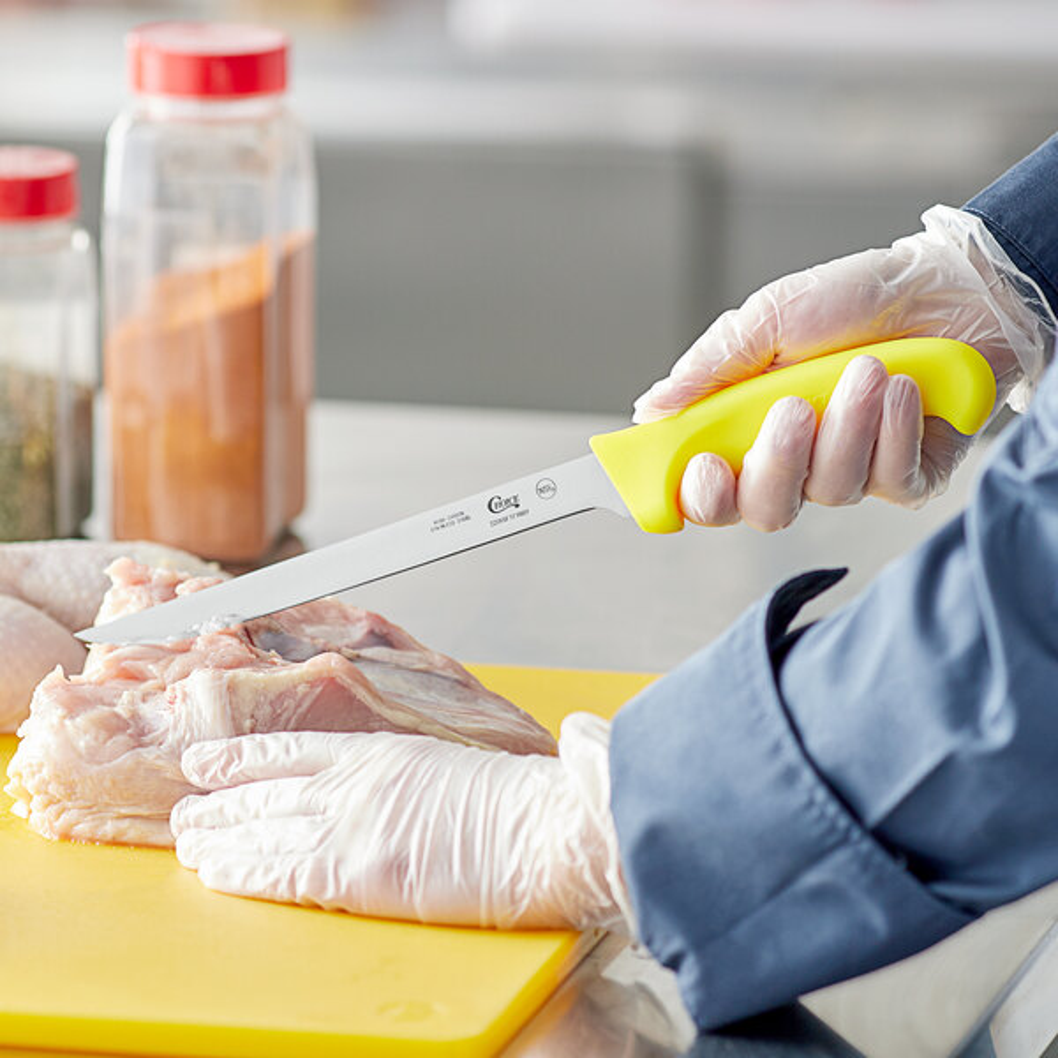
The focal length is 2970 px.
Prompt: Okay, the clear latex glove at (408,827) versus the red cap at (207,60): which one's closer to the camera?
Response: clear latex glove

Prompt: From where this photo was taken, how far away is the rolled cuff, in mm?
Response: 876

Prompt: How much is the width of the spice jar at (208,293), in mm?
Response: 86

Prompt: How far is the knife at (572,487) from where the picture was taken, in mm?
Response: 1026

